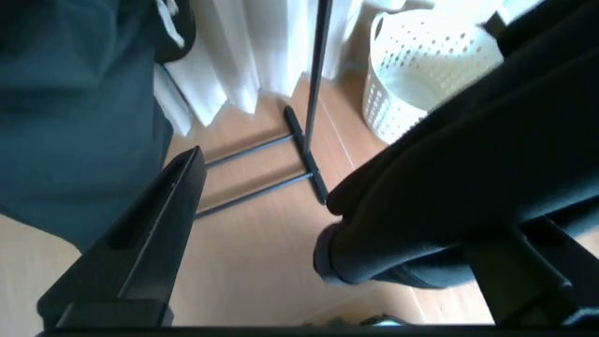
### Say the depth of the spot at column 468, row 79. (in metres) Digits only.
1.053

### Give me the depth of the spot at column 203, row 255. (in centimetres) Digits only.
101.7

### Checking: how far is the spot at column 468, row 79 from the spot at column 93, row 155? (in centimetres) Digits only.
113.5

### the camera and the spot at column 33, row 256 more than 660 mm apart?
yes

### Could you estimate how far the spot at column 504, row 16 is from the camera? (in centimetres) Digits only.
125.7

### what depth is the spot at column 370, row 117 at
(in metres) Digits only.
1.080

